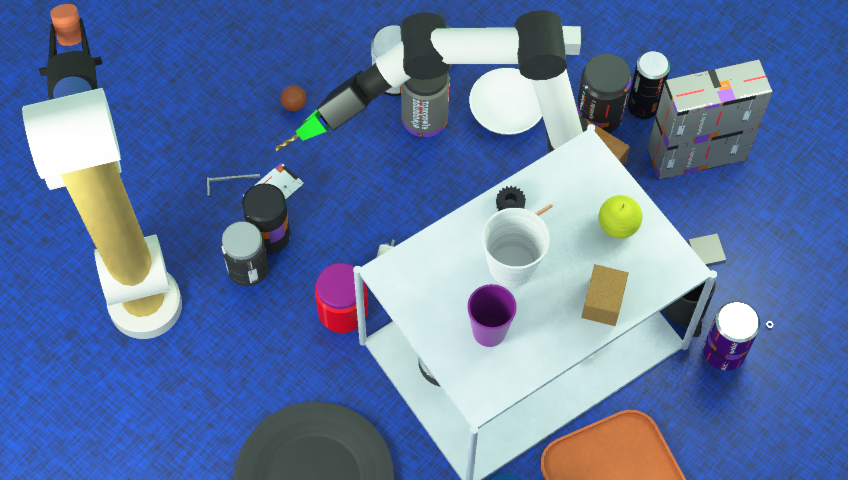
Pixel <522, 416> appears at a camera distance of 2.44 m.
Measured point to point, the box at <605, 295> and pixel <435, 216> are 0.47 m apart.
From the look of it, the jar at <425, 105> is 2.56 m from the camera.
The camera's distance to the cube at <572, 39> comes out to 2.70 m.
The depth of the box at <605, 295> is 2.19 m.
From the look of it, pixel <398, 130> is 2.66 m from the camera.
From the look of it, pixel <352, 250> is 2.57 m from the camera.
From where the picture was taken, pixel <435, 216> is about 2.59 m away.
